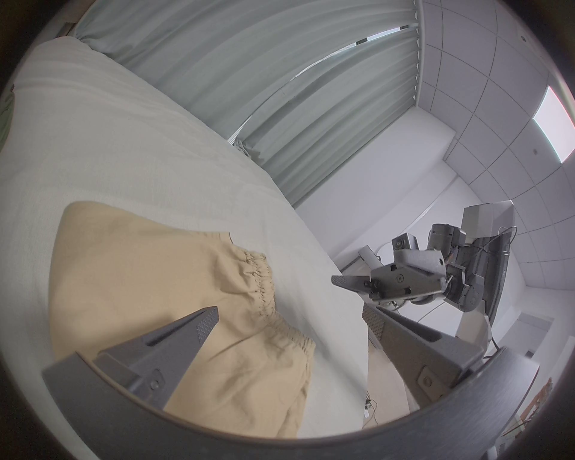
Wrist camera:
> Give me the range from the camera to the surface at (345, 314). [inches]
18.6in
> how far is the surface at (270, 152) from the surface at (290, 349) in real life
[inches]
58.4in
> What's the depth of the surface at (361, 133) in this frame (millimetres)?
1644mm
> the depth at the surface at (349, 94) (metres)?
1.114m
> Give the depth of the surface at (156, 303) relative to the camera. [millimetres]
92mm
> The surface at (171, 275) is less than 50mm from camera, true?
No
